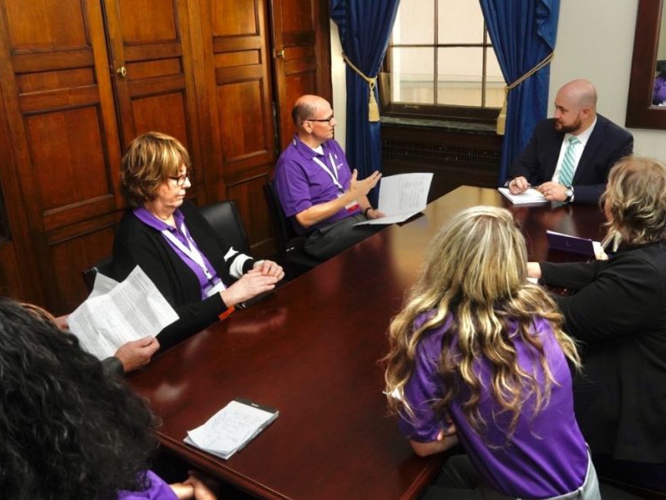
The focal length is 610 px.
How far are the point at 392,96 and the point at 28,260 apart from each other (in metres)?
2.81

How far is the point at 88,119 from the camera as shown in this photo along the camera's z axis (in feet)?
9.79

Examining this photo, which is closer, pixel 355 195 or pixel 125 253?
pixel 125 253

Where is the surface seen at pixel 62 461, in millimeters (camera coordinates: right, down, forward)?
(-380, 296, 855)

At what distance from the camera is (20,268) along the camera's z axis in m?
2.81

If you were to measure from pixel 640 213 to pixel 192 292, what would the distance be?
143 centimetres

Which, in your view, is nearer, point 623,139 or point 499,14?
point 623,139

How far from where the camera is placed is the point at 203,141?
3.57 m

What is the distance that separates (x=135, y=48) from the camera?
311 centimetres

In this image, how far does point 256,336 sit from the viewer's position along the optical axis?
1711mm

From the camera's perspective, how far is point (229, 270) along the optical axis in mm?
2352

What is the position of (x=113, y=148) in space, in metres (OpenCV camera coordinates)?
(-1.12, -0.52, 3.11)

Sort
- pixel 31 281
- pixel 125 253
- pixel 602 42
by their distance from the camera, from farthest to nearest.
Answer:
pixel 602 42
pixel 31 281
pixel 125 253

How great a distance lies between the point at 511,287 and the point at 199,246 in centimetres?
137

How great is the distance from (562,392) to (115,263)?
4.82 feet

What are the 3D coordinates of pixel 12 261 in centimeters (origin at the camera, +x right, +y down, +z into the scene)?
(-145, 5, 278)

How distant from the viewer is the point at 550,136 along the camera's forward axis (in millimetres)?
3123

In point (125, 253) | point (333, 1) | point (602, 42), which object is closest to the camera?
point (125, 253)

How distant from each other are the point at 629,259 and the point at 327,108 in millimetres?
1844

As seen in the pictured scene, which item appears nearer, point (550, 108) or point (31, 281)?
point (31, 281)

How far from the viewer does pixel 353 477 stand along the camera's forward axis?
3.84ft

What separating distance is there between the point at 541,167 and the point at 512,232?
2.14 meters

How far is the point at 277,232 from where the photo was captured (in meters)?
2.97
